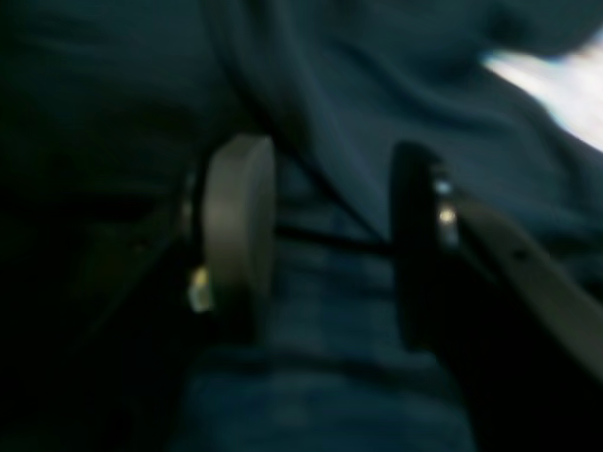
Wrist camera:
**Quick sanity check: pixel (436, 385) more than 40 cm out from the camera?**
no

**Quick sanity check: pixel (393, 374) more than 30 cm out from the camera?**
no

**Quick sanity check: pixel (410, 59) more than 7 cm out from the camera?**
yes

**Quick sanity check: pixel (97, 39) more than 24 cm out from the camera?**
no

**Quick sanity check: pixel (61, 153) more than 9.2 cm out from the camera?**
yes

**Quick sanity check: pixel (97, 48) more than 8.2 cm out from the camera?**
yes

